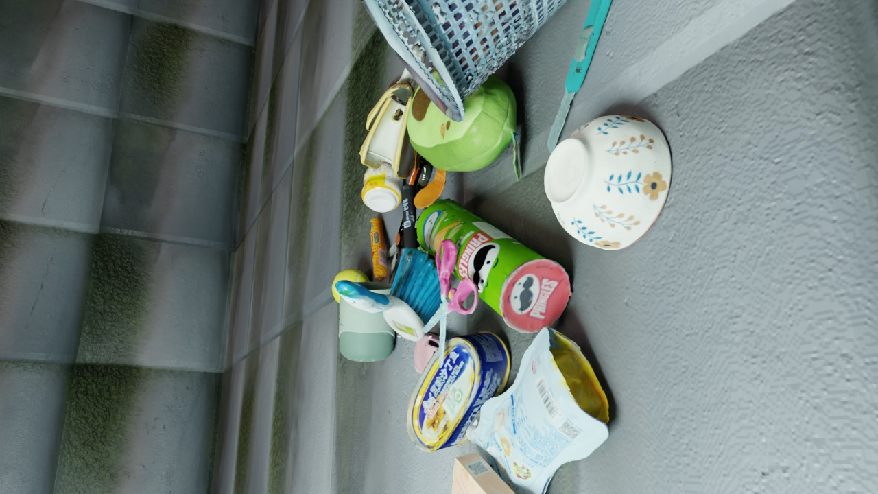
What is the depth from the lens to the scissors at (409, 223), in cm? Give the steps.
Opposite edges: (416, 158), (389, 280)
True size across the view ≈ 18.5 cm
Apparent size = √((416 − 389)² + (280 − 158)²) = 125 px
Focal length ≈ 630 px
Depth = focal length × true size ÷ apparent size = 630 × 18.5 ÷ 125 = 93.2 cm
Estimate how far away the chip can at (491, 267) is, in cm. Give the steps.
Opposite edges: (416, 222), (564, 311)
True size across the view ≈ 18.1 cm
Apparent size = √((564 − 416)² + (311 − 222)²) = 173 px
Depth = focal length × true size ÷ apparent size = 630 × 18.1 ÷ 173 = 65.9 cm
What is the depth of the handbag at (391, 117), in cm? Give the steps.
Opposite edges: (406, 69), (387, 163)
True size across the view ≈ 13.4 cm
Apparent size = √((406 − 387)² + (163 − 69)²) = 96 px
Depth = focal length × true size ÷ apparent size = 630 × 13.4 ÷ 96 = 87.9 cm
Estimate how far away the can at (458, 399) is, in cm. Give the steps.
Opposite edges: (497, 335), (415, 443)
True size across the view ≈ 14.5 cm
Apparent size = √((497 − 415)² + (443 − 335)²) = 136 px
Depth = focal length × true size ÷ apparent size = 630 × 14.5 ÷ 136 = 67.2 cm
